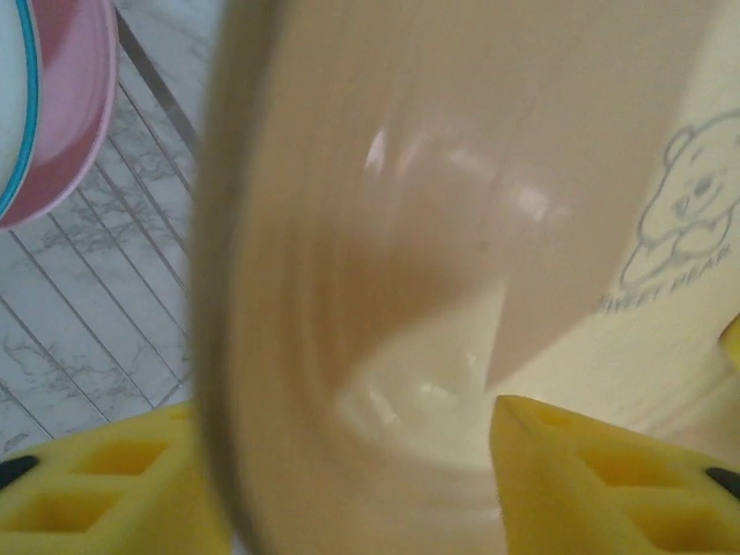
You point straight at the plain pink plate seen at [78, 35] after moving 114 millimeters to the left and 68 millimeters up.
The plain pink plate seen at [78, 35] lies ahead of the gripper tips, along the gripper axis, by 123 millimeters.
